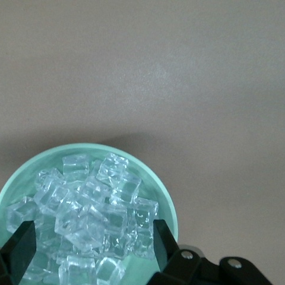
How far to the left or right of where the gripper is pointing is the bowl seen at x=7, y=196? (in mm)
Left: 63 mm.
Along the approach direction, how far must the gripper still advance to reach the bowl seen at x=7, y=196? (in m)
~0.006 m.
